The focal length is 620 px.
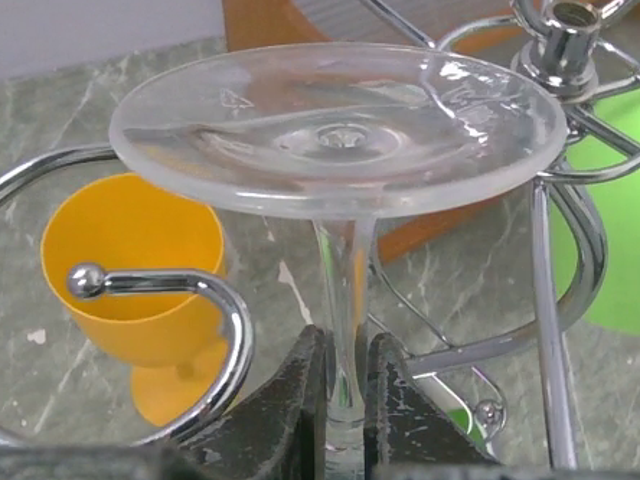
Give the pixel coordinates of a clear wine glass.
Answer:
[335, 124]

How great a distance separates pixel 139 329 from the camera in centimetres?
28.5

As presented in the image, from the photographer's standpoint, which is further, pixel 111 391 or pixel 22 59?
pixel 22 59

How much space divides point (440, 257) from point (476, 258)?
30 millimetres

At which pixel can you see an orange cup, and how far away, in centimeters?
[139, 229], 34.4 centimeters

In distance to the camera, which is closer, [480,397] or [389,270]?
[480,397]

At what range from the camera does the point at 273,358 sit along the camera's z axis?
1.457 ft

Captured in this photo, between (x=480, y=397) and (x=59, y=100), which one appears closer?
(x=480, y=397)

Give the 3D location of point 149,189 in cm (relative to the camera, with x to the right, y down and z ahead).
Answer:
(-8.6, -2.5, 32.8)

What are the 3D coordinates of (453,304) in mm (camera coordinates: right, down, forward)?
(104, 50, 473)

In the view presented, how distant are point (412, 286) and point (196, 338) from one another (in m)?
0.21

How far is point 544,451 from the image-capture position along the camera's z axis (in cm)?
40.7

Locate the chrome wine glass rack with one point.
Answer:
[562, 38]

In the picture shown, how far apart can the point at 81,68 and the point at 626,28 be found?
57.5cm

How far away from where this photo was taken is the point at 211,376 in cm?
43.0

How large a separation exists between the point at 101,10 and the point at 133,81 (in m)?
0.06

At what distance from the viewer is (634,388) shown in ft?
1.43

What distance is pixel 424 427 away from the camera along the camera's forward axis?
86 mm

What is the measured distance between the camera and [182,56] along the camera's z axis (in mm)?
621

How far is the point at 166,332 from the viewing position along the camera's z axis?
298 millimetres
